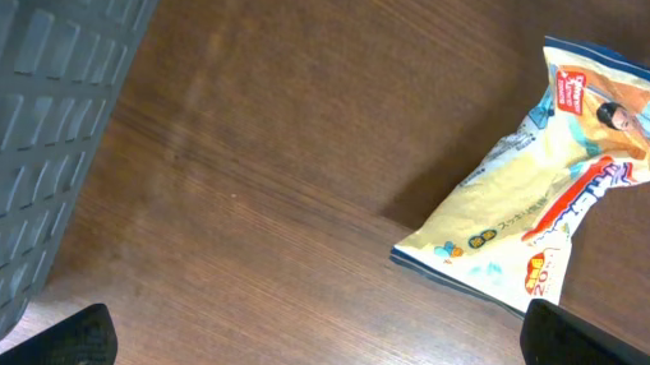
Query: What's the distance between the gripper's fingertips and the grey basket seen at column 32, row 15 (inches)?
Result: 6.3
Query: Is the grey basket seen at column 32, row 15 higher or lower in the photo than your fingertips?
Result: higher
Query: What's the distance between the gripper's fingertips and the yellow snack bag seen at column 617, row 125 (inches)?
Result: 9.0
